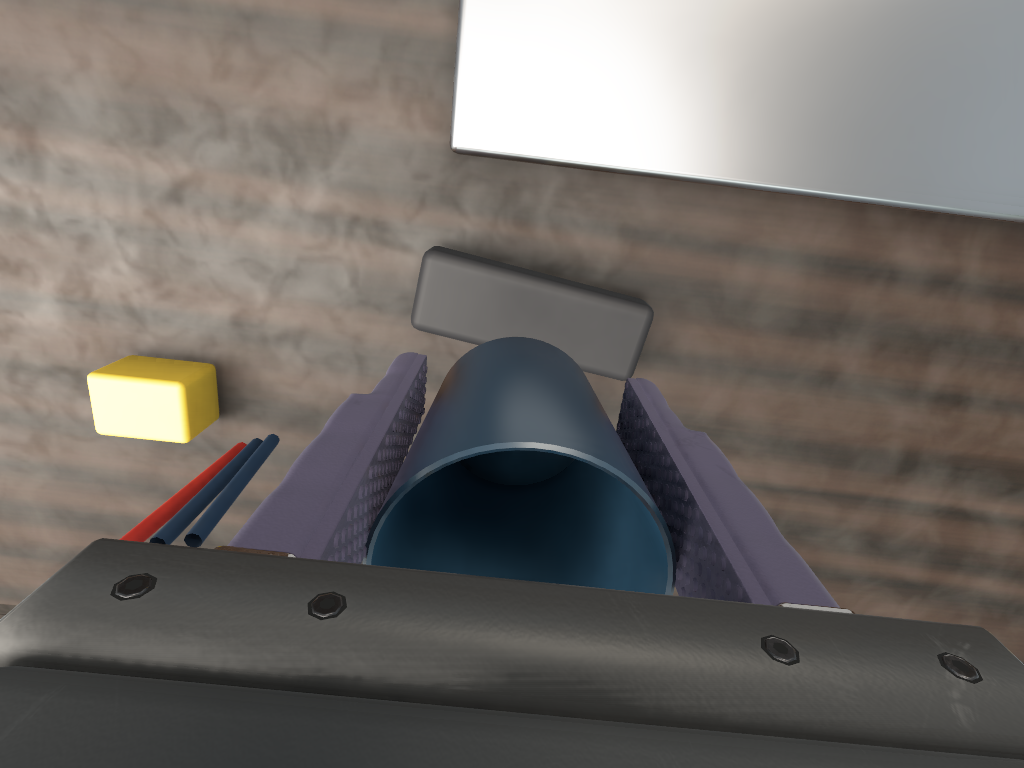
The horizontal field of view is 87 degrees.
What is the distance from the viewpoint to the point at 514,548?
0.196 metres

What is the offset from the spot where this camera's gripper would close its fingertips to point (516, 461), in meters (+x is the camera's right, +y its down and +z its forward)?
(-0.003, 0.028, 0.020)

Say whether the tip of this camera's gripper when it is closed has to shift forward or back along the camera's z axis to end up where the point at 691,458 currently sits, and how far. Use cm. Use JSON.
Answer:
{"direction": "back", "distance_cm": 6.5}

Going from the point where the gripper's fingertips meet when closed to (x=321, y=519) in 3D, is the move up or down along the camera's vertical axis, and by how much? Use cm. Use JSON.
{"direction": "down", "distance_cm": 2.1}

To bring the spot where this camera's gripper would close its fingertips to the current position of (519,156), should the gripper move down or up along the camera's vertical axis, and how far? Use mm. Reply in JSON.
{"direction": "up", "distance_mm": 155}

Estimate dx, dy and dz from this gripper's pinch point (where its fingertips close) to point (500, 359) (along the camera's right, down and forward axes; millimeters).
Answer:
(-8, -13, -23)

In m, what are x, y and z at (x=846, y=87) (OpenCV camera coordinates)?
(0.211, -0.187, 0.342)

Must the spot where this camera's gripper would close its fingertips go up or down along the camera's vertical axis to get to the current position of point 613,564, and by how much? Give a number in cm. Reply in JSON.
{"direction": "down", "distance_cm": 5.1}

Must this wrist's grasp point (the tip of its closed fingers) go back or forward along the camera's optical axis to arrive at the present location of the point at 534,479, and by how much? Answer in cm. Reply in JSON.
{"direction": "forward", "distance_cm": 2.3}

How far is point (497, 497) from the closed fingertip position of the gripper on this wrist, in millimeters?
46

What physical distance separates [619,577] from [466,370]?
8.3 centimetres

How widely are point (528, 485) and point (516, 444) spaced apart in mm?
117

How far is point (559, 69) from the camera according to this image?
0.340 meters

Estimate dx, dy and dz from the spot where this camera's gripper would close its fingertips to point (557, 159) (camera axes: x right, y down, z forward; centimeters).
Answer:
(2.6, -15.3, 15.1)

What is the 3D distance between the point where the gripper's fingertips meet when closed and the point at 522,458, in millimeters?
34

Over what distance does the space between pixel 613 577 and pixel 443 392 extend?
0.079m

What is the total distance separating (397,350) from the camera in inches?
16.92

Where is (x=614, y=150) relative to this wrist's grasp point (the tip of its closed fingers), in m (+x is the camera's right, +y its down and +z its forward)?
(0.063, -0.158, 0.148)

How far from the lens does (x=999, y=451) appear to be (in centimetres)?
45.6

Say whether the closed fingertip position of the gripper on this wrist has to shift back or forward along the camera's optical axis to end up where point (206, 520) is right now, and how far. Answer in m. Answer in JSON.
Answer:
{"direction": "forward", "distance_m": 0.105}
